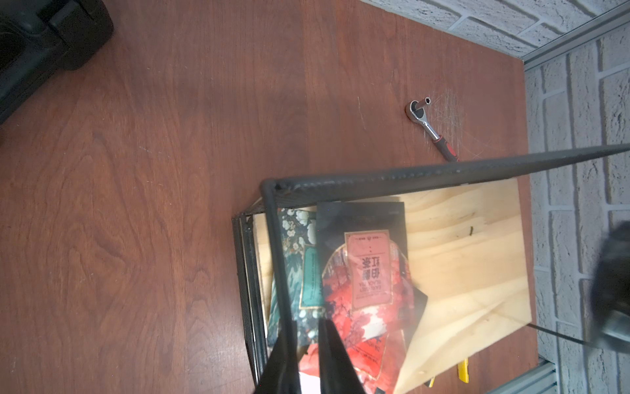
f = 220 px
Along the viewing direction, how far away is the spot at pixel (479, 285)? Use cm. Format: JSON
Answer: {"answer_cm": 20.4}
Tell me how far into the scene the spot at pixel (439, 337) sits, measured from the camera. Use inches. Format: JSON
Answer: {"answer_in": 7.4}
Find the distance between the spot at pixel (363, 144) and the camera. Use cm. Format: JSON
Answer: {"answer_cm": 37.5}
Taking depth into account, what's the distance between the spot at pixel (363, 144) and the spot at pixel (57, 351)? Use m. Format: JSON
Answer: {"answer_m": 0.450}
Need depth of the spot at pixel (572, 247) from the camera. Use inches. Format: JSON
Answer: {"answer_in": 21.3}
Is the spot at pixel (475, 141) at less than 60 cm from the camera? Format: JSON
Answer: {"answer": true}
